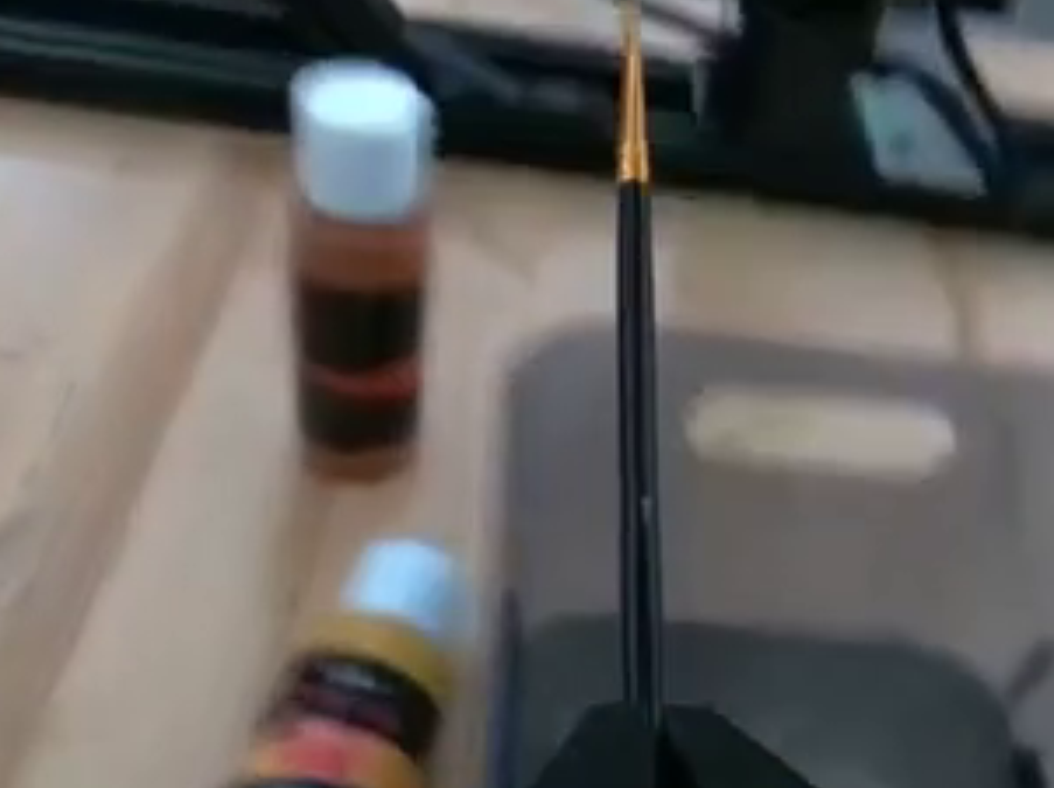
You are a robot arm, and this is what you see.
From which side should air be blown at the white cap @ (x=362, y=113) to move it toward the photo's middle, left or right?
Left
After flipping this image so top swaps with bottom, is the white cap @ (x=362, y=113) on the right or left?
Left
